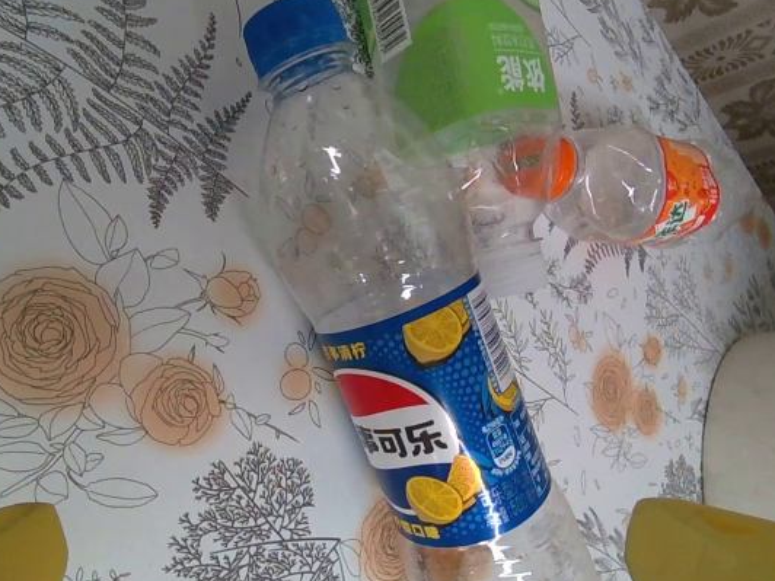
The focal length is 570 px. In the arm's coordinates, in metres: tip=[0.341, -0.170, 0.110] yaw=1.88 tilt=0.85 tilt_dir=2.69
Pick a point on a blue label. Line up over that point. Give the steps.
Blue label: pixel (424, 376)
Going straight down, the gripper lands at: (148, 469)
Error right in the image ≈ 0.061 m
Error up in the image ≈ 0.026 m
Image right, in the arm's axes = (cos(yaw), sin(yaw)) = (cos(1.88), sin(1.88)) = (-0.304, 0.953)
Image up, in the arm's axes = (-sin(yaw), cos(yaw)) = (-0.953, -0.304)
Move = error right × image right + error up × image up = 0.061 × (-0.304, 0.953) + 0.026 × (-0.953, -0.304) = (-0.043, 0.050) m
Goal = tip + move = (0.341, -0.170) + (-0.043, 0.050) = (0.298, -0.120) m
Length of the move = √((-0.043)² + 0.050²) = 0.066 m
Already lined up (within 0.02 m)? 0.066 ≥ 0.02, so no
